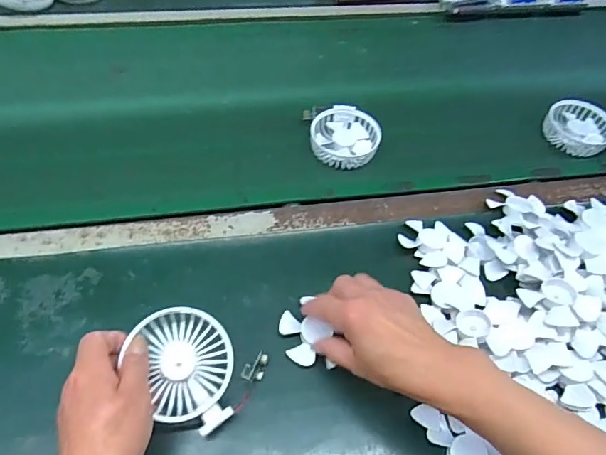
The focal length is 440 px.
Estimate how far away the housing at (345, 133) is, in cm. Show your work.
Opposite edges: (309, 137), (382, 137)
Actual size ≈ 9.8 cm
Size in the image = 382 - 309 = 73 px
Distance from the camera = focal length * actual size / size in the image = 440 * 9.8 / 73 = 59.1 cm
